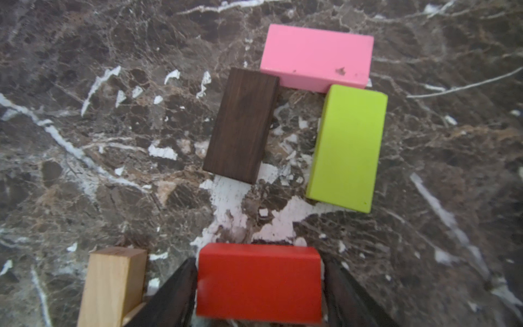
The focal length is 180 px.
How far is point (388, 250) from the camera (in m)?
0.100
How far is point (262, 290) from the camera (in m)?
0.087
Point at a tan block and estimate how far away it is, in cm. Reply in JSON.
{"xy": [113, 285], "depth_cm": 9.7}
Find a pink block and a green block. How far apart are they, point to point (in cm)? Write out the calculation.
Pink block: pixel (315, 56), depth: about 10.4 cm
Green block: pixel (348, 147), depth: about 9.5 cm
Gap across the image: about 5.1 cm
Depth gap = 10.4 - 9.5 = 0.9 cm
Distance = sqrt(gap across the image^2 + depth gap^2) = sqrt(5.1^2 + 0.9^2) = 5.2 cm
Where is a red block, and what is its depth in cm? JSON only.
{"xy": [259, 282], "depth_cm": 8.7}
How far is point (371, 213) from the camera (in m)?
0.103
